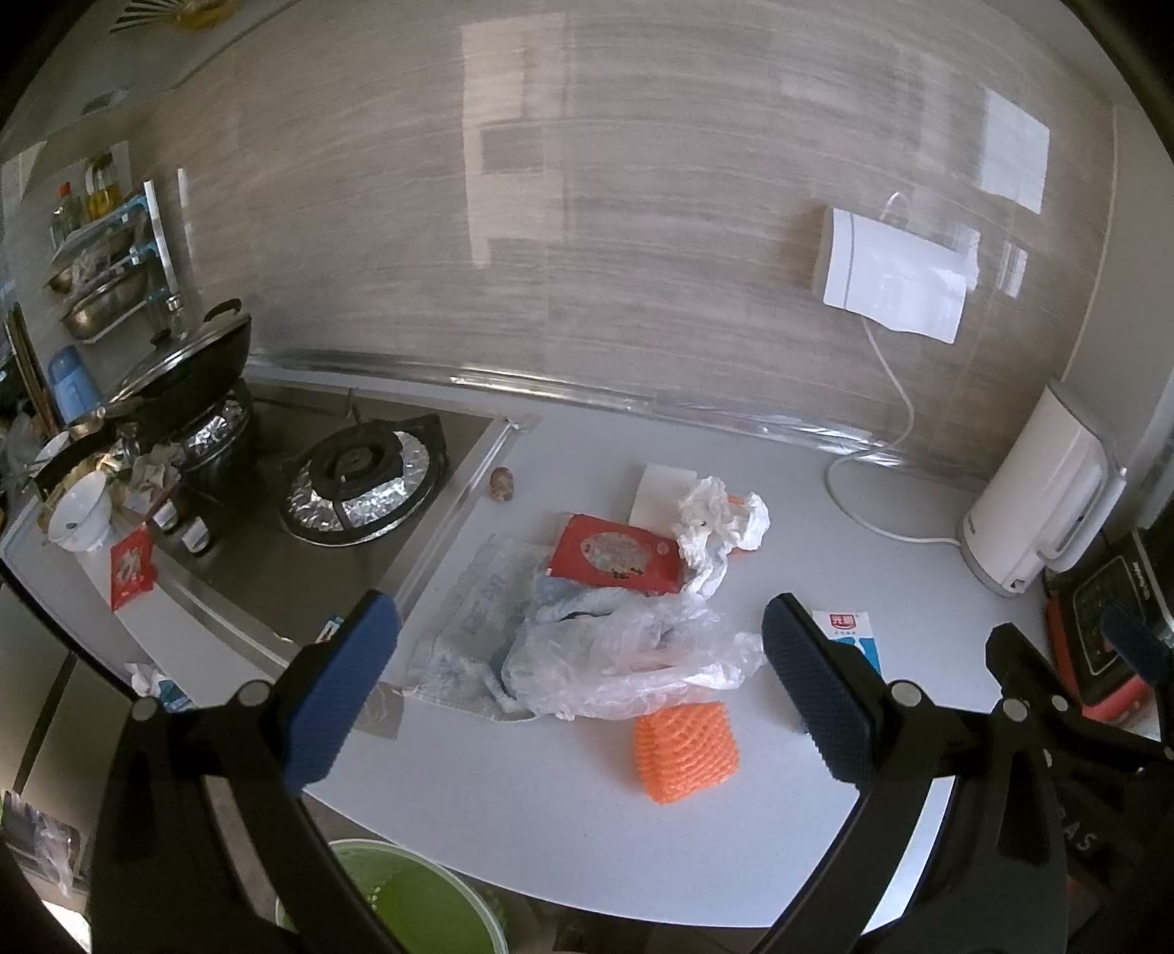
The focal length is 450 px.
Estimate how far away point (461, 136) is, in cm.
42.9
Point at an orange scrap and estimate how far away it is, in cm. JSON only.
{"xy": [687, 750], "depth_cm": 26.7}
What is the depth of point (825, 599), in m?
0.397
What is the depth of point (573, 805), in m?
0.266
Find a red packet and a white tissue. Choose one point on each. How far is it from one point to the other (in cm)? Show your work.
Red packet: pixel (596, 551), depth ≈ 41.6 cm
White tissue: pixel (715, 525), depth ≈ 38.2 cm
Difference in the image plane ≈ 10.7 cm
Depth difference = 41.6 − 38.2 = 3.4 cm
Straight-line distance = √(difference in the image plane² + depth difference²) = √(10.7² + 3.4²) = 11.2 cm
